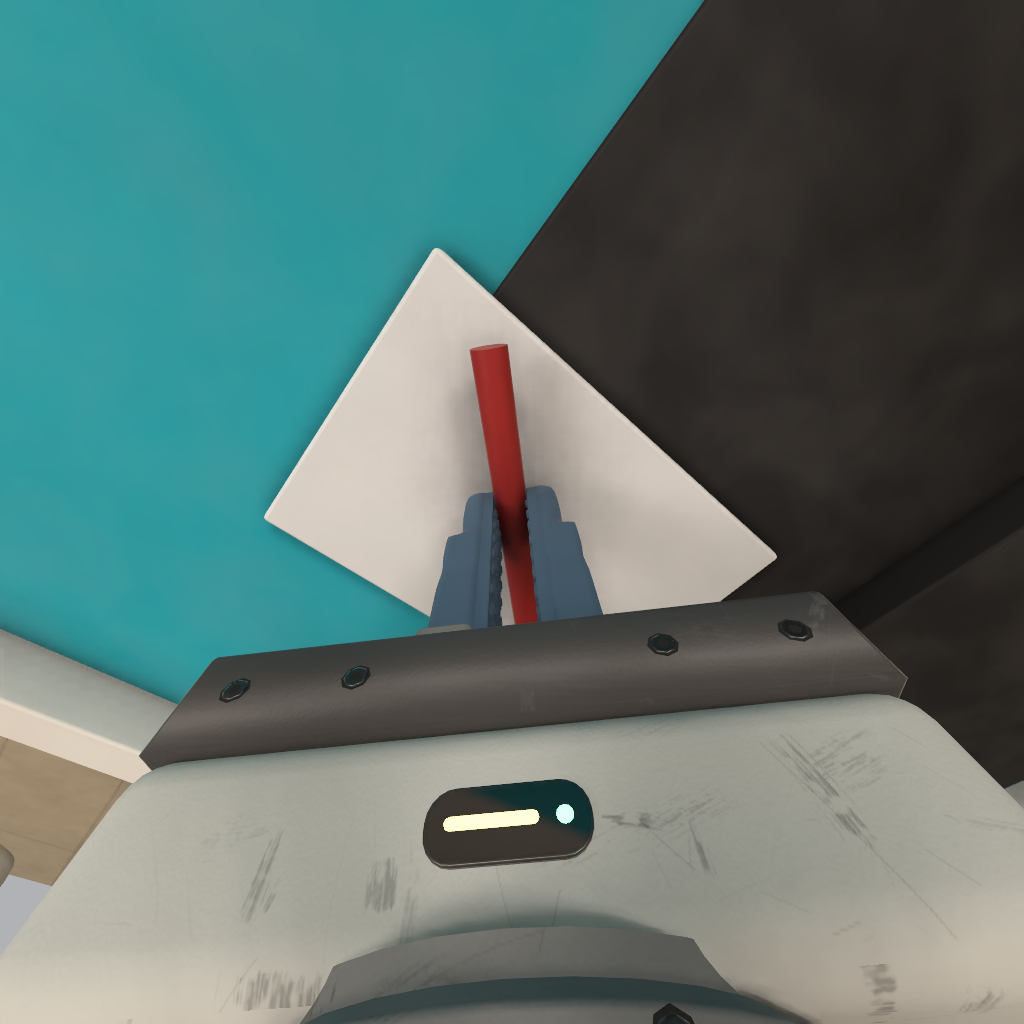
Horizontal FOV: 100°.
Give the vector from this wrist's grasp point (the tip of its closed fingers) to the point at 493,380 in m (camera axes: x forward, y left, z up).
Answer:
(-0.032, 0.006, 0.041)

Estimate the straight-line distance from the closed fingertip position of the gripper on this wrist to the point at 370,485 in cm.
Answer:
6.1

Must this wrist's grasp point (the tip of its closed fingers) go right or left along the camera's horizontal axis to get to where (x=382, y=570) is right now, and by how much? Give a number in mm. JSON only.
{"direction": "left", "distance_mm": 60}

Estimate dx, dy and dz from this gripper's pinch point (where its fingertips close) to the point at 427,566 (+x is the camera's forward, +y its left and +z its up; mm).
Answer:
(31, 39, -25)

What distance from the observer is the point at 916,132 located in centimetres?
13.1

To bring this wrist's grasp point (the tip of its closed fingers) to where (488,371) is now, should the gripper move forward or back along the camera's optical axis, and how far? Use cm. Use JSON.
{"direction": "back", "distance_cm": 3.3}

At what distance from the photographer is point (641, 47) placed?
12.4 cm

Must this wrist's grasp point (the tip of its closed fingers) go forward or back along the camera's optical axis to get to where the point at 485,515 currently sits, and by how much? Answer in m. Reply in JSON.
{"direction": "back", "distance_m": 0.021}

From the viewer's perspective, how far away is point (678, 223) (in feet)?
0.465

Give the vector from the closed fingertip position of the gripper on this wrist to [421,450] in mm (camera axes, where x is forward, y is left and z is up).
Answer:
(5, 36, 24)

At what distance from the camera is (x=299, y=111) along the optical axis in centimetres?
13.0

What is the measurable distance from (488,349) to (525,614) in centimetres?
10.3

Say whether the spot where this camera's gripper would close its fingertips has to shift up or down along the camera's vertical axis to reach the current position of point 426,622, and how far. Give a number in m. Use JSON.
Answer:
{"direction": "down", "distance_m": 0.057}

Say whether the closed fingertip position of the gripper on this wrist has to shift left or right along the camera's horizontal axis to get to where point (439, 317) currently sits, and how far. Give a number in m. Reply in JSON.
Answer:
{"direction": "left", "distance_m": 0.025}

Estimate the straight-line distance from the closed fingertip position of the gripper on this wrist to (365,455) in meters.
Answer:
0.063

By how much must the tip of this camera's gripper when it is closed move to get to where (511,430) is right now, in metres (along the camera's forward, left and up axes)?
(-0.023, 0.001, 0.027)

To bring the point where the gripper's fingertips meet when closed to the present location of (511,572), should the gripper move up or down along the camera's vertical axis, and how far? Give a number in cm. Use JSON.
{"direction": "down", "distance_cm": 2.3}

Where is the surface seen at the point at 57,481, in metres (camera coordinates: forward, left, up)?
(0.185, 0.197, 0.013)
